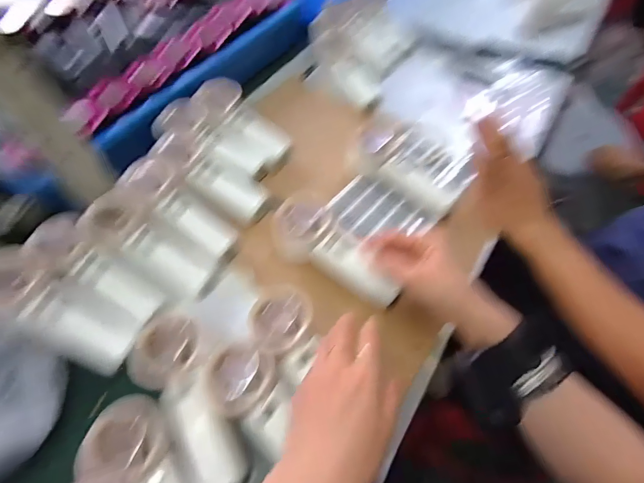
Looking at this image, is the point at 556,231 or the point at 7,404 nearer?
the point at 7,404

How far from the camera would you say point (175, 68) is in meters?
0.523

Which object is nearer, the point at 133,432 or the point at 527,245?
the point at 133,432

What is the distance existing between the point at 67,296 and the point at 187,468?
200 mm

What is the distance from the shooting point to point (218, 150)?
47.7 cm

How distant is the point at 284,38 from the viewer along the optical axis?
0.671 meters

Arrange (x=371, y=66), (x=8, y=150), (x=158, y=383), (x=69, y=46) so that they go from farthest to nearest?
(x=371, y=66) → (x=69, y=46) → (x=8, y=150) → (x=158, y=383)

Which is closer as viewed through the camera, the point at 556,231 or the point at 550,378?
the point at 550,378

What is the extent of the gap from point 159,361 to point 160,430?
0.057 metres

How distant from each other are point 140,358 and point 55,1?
1.758ft

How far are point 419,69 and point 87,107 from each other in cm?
52.9

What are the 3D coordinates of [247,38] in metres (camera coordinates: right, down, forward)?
(-0.121, -0.334, 0.606)

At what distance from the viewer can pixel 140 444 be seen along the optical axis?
28.5 cm

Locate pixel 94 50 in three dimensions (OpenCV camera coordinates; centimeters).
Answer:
(-31.5, -26.5, 52.0)

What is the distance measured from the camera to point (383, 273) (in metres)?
0.375

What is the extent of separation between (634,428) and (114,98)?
681mm

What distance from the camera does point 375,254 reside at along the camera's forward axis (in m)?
0.373

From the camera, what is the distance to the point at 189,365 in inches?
12.68

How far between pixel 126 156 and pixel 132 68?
16.8 cm

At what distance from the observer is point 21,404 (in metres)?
0.303

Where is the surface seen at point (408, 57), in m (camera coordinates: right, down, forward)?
(0.159, -0.335, 0.657)

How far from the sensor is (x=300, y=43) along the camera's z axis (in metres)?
0.698

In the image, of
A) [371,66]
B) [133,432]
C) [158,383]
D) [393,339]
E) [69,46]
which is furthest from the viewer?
[371,66]
